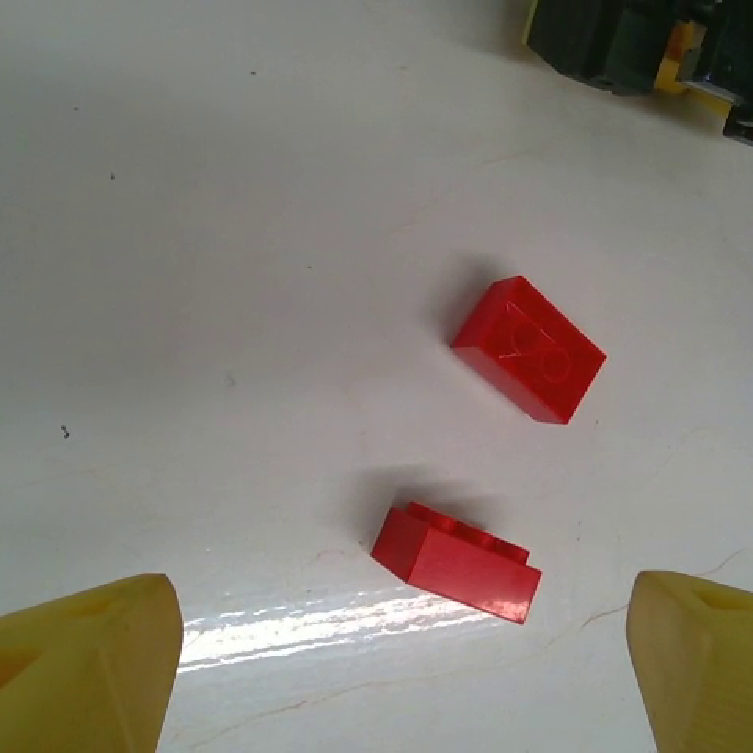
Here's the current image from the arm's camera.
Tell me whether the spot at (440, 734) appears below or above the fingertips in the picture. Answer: Below.
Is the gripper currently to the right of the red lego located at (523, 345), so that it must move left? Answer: No.
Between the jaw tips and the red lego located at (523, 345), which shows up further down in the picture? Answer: The jaw tips.
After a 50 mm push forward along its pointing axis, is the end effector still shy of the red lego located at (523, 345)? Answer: Yes.
